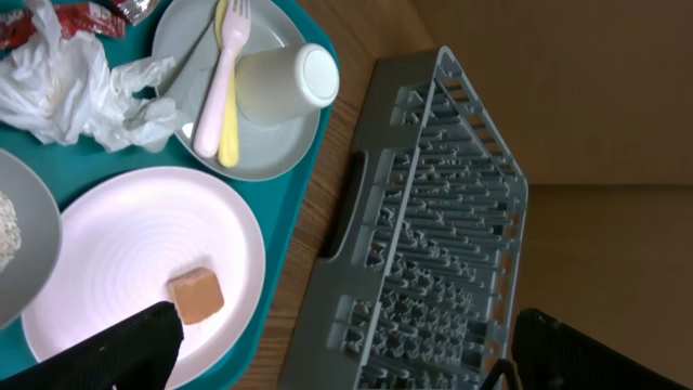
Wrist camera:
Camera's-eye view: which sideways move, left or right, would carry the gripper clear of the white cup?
right
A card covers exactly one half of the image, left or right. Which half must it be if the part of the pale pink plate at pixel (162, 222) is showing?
right
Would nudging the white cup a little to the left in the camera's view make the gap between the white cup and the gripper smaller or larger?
larger
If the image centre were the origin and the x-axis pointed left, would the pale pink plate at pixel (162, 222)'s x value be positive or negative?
positive
